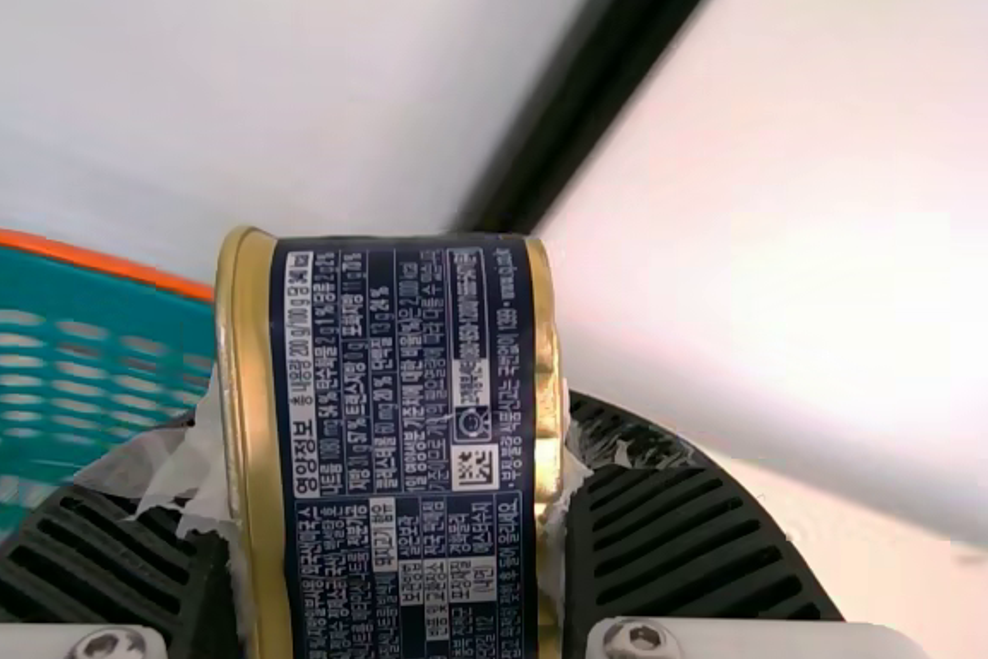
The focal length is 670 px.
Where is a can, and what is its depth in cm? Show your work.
Location: (391, 365)
Opposite edges: (235, 517), (559, 489)
Size in the image = √((559 − 235)² + (517 − 489)²) = 325 px
Actual size ≈ 4.6 cm
Depth = focal length × actual size ÷ size in the image = 670 × 4.6 ÷ 325 = 9.5 cm
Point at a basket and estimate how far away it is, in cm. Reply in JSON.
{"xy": [43, 360], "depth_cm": 38.7}
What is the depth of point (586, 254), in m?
0.483
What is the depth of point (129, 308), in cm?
37.2
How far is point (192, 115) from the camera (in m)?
0.424
